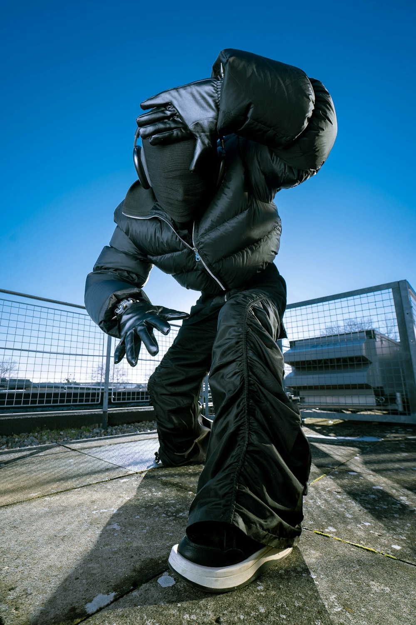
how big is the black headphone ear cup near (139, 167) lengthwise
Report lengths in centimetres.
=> Measured along its longest side, the black headphone ear cup near (139, 167) is about 11.0 cm.
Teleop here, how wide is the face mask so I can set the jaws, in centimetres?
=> Measured across, the face mask comes to 18.1 cm.
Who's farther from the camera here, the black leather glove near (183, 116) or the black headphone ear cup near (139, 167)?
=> Between the black leather glove near (183, 116) and the black headphone ear cup near (139, 167), the greater distance from the camera belongs to the black headphone ear cup.
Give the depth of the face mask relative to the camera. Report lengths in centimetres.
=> From where the picture was taken, the face mask is about 83.3 cm away.
